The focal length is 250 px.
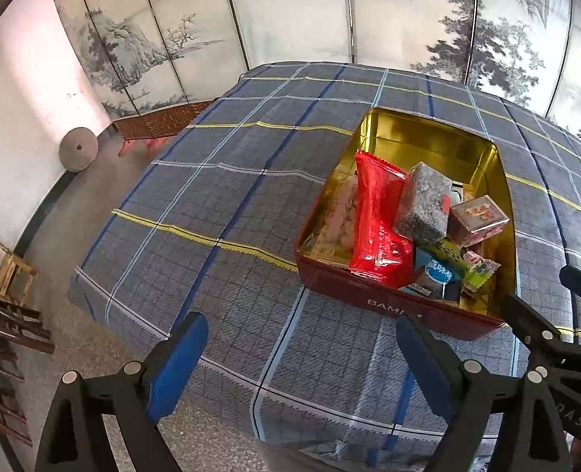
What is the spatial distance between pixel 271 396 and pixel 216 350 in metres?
0.060

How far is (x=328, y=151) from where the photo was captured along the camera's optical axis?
313 mm

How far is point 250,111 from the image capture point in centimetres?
42.1

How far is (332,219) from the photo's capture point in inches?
8.01

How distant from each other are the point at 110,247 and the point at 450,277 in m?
0.382

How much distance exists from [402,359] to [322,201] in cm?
14.3

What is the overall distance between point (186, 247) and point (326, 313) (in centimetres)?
16.3

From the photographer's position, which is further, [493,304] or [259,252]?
[259,252]

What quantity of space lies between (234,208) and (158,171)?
0.603 ft

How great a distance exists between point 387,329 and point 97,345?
4.195 feet

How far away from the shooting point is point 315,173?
11.48 inches

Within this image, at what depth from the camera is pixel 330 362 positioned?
171 millimetres

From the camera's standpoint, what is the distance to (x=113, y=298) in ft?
0.768

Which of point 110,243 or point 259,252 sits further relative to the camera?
point 110,243

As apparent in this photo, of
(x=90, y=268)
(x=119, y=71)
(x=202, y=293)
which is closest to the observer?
(x=202, y=293)

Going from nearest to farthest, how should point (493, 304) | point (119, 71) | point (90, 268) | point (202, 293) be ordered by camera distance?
point (493, 304), point (202, 293), point (90, 268), point (119, 71)

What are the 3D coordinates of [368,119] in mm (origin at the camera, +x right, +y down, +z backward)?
(98, -151, -288)

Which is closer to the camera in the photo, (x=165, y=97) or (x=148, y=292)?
(x=148, y=292)

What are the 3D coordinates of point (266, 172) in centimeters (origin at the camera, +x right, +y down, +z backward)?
(-3.0, -8.0, -30.8)

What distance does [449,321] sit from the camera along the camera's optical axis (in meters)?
0.147

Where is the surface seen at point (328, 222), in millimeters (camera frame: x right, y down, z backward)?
(30, -11, -203)

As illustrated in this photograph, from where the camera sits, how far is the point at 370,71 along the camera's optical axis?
0.489 metres

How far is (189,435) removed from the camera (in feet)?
2.000
